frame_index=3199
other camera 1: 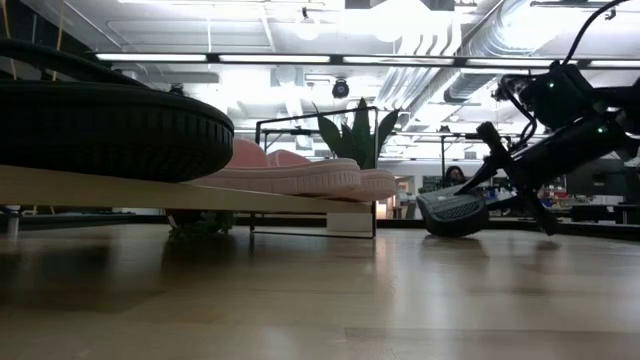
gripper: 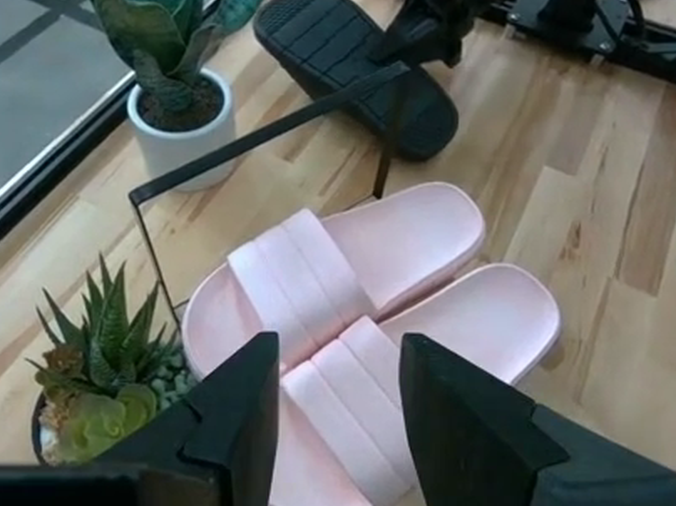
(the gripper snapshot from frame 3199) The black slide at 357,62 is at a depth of 52.8 centimeters.
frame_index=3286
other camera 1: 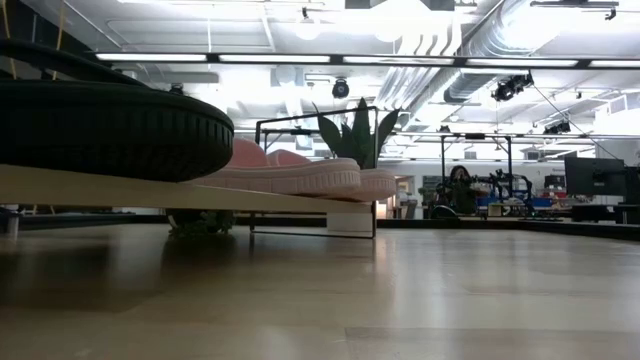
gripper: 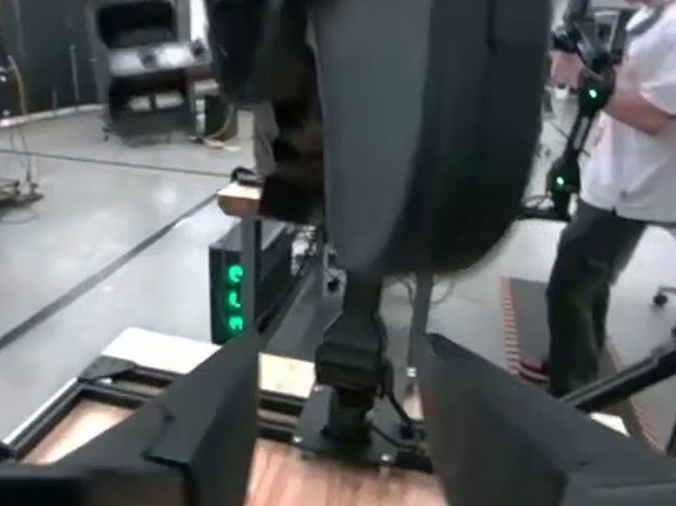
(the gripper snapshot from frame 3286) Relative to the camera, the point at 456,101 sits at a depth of 8.8 centimeters.
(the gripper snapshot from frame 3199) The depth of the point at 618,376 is 46.0 centimeters.
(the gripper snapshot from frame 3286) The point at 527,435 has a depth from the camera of 6.7 centimeters.
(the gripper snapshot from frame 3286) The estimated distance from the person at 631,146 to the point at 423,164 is 182.7 centimeters.
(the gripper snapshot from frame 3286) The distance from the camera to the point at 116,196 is 441.7 centimeters.
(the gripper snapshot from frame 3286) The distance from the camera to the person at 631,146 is 167.8 centimeters.
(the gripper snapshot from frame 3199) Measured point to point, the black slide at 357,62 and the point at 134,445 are 51.2 centimeters apart.
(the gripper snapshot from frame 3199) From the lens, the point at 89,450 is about 32.0 centimeters away.
